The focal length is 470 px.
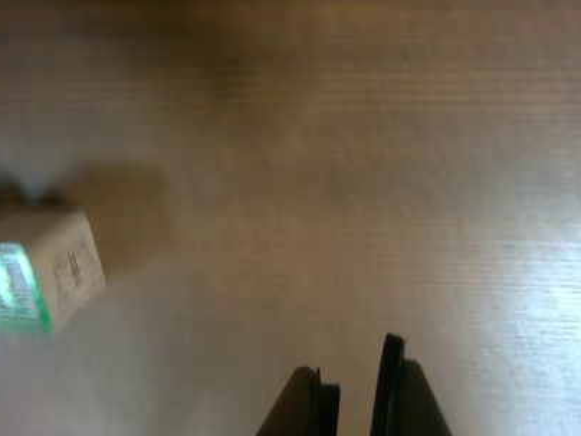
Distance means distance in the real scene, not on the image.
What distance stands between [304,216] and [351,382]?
0.241 ft

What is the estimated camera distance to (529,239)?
5.67 inches

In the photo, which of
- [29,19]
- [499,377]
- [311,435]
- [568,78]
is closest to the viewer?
[311,435]

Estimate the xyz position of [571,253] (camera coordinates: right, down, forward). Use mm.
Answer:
(91, 12, 143)

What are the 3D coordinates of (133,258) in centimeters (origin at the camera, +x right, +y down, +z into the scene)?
(-5.8, 1.5, 17.8)

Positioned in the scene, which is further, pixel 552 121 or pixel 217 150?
pixel 217 150

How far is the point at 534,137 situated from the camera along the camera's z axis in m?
0.131

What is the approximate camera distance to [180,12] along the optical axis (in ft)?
0.449

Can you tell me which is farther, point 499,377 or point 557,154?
point 499,377

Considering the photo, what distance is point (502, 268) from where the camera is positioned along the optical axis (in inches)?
5.91

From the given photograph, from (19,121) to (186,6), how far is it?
72 mm

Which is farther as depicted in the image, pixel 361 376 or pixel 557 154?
pixel 361 376

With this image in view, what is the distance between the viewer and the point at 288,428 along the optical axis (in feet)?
0.213

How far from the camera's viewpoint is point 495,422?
0.584ft

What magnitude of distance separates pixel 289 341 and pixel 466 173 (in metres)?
0.091

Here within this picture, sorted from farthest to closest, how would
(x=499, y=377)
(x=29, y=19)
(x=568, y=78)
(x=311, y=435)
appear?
(x=499, y=377) > (x=29, y=19) > (x=568, y=78) > (x=311, y=435)

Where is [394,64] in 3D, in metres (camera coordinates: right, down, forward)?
(0.030, -0.044, 0.131)

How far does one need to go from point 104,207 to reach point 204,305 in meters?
0.051

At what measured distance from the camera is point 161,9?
13.8 cm

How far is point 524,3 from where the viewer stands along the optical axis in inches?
4.63

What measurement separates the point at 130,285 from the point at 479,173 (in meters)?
0.133

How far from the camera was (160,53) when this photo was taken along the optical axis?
143 mm

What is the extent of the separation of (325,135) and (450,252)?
57mm
